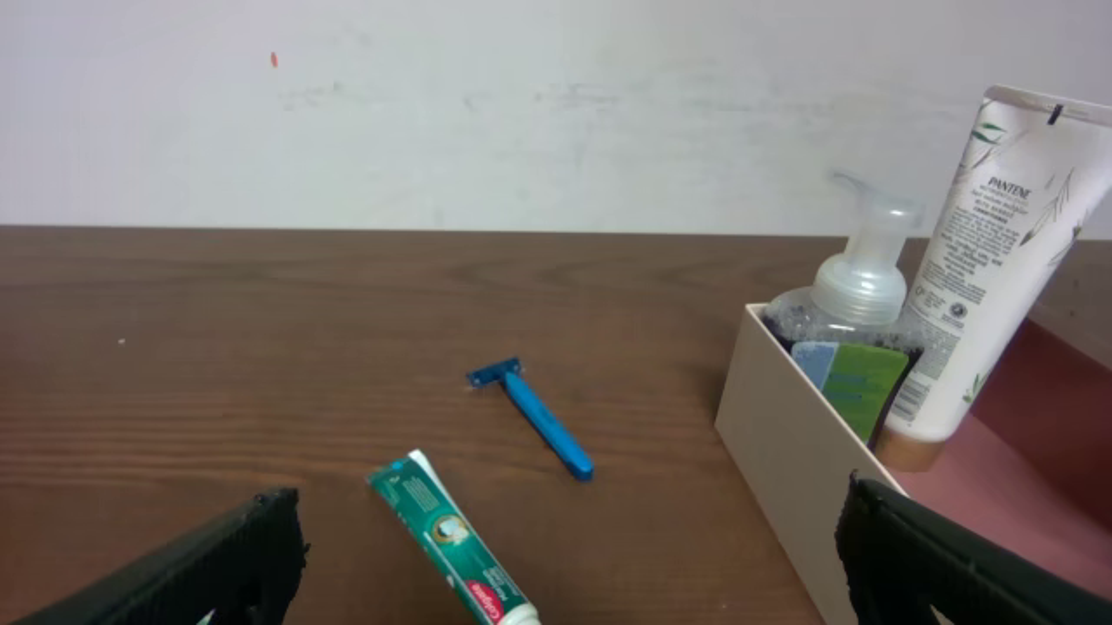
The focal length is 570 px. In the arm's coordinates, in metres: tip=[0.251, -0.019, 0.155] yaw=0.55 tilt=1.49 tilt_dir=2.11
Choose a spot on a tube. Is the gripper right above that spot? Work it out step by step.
Tube: pixel (1032, 181)
Going straight down, the gripper lands: below the image
Error right in the image ≈ 0.216 m
Error up in the image ≈ 0.184 m
Image right, in the arm's axes = (cos(yaw), sin(yaw)) = (cos(0.55), sin(0.55)) = (0.853, 0.523)
Image up, in the arm's axes = (-sin(yaw), cos(yaw)) = (-0.523, 0.853)
Move = error right · image right + error up · image up = 0.216 · (0.853, 0.523) + 0.184 · (-0.523, 0.853) = (0.088, 0.270) m
Goal = tip + move = (0.251, -0.019) + (0.088, 0.270) = (0.339, 0.251) m
Distance to move = √(0.088² + 0.270²) = 0.284 m
Lined up (within 0.02 m)? 0.284 ≥ 0.02, so no
